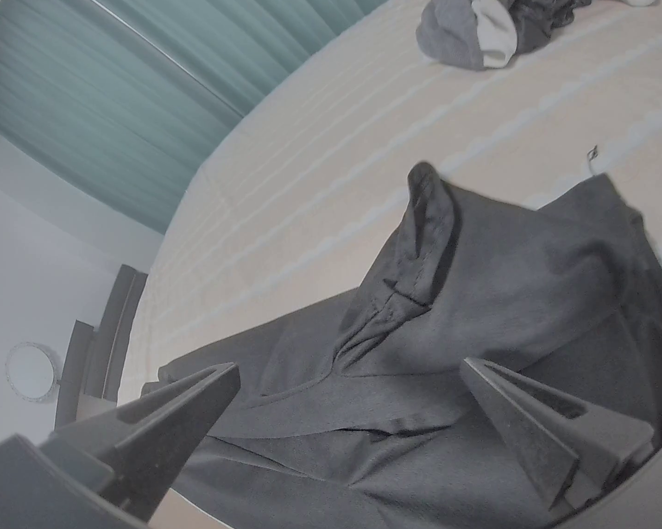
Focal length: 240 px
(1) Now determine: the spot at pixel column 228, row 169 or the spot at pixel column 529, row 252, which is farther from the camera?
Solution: spot at pixel column 228, row 169
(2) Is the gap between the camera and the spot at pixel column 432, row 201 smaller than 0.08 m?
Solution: nope
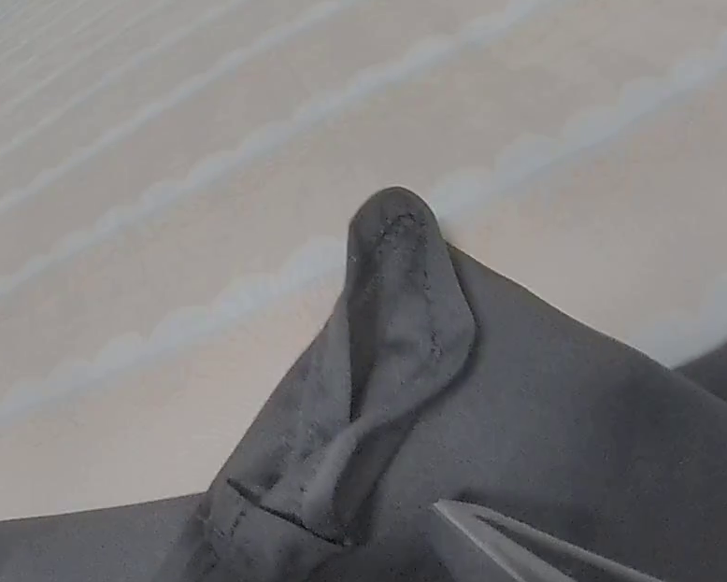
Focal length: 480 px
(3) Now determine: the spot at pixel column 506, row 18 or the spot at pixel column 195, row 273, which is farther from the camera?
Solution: spot at pixel column 506, row 18
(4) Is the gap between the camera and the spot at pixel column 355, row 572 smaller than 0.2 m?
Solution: yep
